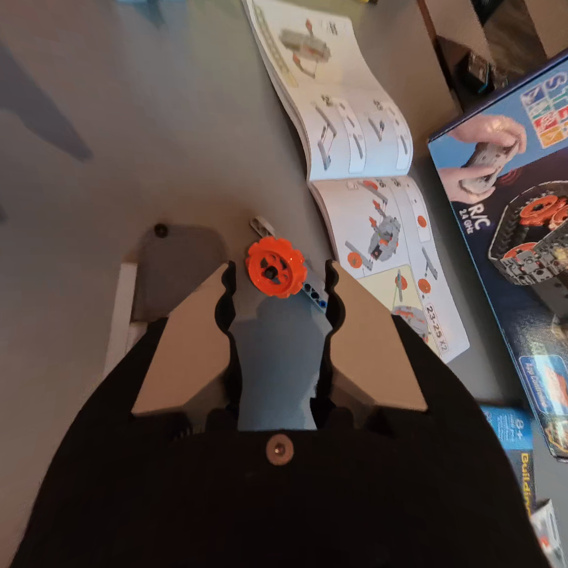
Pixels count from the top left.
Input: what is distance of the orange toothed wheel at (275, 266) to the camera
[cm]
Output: 14.5
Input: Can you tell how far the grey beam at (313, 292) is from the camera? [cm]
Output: 16.6
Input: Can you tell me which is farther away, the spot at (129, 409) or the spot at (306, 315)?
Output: spot at (306, 315)
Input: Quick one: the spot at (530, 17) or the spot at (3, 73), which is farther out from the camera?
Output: spot at (530, 17)
